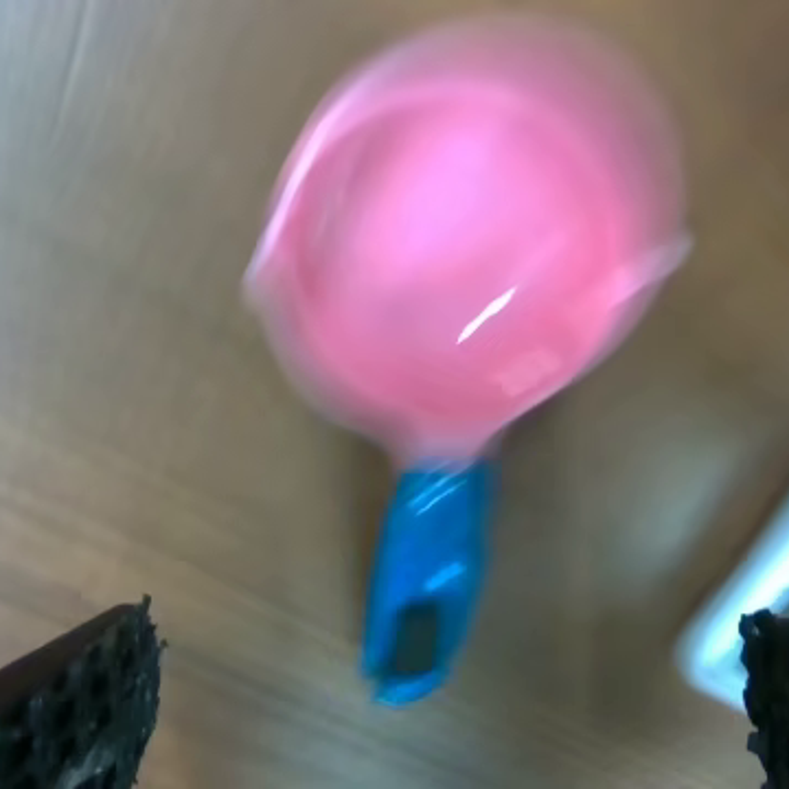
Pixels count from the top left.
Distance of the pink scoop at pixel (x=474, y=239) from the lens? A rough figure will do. 16 centimeters.
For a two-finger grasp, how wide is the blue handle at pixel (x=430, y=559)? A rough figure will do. 3 centimeters.
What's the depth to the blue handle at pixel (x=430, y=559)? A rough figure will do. 17 centimeters.
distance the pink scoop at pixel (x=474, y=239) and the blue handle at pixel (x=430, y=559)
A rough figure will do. 8 centimeters.
